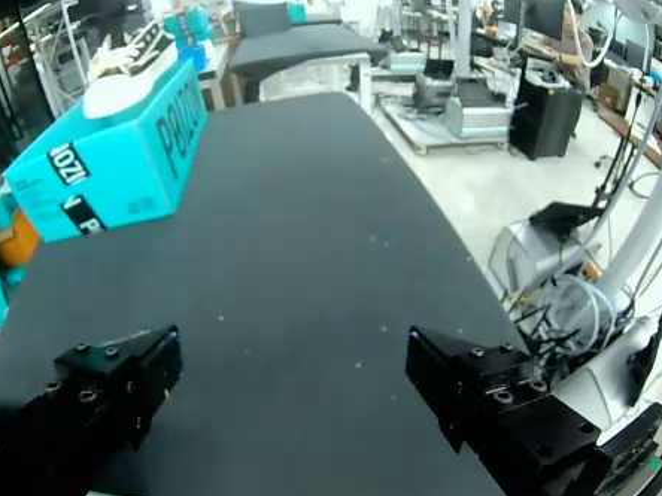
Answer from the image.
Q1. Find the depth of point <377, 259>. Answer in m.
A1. 0.354

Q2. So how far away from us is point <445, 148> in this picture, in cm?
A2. 191.7

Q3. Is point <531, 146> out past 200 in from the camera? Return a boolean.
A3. False

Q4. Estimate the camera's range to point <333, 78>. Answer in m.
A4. 2.679

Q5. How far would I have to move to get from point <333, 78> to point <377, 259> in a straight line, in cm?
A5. 283.1

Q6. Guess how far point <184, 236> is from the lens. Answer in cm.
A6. 39.4

